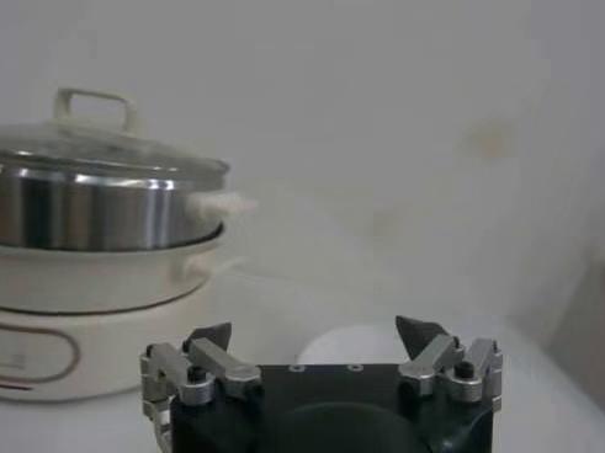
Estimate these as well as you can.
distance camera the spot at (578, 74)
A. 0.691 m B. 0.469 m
A
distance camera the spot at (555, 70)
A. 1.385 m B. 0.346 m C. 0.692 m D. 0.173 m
C
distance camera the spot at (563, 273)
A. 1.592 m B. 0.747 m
B
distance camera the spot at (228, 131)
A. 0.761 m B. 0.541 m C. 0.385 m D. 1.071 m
A
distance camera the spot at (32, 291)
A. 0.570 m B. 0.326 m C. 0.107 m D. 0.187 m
B
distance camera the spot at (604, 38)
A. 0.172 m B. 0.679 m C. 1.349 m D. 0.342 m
B
